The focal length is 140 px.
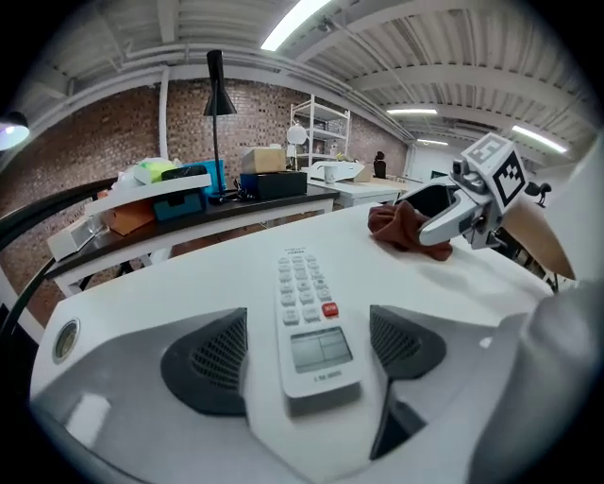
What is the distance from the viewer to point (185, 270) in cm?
14.4

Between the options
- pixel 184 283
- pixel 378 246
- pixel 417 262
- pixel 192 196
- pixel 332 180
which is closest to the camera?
pixel 184 283

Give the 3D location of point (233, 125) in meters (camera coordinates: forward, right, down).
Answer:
(1.758, -1.122, -1.785)

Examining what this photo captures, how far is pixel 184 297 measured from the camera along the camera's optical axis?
4.46 inches

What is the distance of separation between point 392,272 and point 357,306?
0.239 ft

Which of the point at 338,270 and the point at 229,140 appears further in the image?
the point at 229,140

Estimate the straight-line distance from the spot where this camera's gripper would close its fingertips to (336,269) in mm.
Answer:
62

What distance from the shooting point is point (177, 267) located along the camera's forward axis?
147mm

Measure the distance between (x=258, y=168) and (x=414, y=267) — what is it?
497mm

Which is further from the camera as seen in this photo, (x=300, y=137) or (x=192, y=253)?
(x=300, y=137)

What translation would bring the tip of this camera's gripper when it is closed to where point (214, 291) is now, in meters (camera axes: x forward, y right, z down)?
(0.016, -0.099, -0.001)

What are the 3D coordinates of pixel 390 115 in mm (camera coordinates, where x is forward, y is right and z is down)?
(3064, 2495, -3633)

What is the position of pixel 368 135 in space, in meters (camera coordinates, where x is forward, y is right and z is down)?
(3.569, 1.903, -3.123)

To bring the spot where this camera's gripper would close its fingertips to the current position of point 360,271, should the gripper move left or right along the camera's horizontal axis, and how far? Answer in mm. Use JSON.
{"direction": "right", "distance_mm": 57}

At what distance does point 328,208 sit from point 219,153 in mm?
2218

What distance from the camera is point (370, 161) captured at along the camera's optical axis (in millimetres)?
4074

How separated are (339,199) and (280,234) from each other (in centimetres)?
49.7

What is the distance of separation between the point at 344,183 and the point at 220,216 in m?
0.732

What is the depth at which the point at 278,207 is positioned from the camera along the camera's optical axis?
48.4cm

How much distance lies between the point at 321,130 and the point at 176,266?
8.685 feet

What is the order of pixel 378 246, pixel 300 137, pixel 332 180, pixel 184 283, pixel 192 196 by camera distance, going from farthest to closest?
pixel 300 137, pixel 332 180, pixel 192 196, pixel 378 246, pixel 184 283

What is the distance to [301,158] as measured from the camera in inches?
102.83

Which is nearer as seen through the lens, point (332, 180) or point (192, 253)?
point (192, 253)

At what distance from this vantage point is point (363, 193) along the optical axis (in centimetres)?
62.6

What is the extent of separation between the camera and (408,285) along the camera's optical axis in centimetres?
13.6

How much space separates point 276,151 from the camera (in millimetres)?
451
